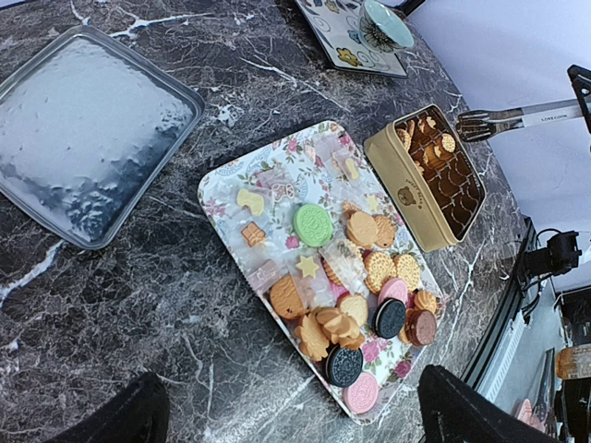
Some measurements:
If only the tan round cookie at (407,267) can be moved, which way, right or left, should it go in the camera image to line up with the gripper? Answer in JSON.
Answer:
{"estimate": "left"}
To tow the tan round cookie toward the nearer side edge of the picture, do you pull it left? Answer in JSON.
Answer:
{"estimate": "no"}
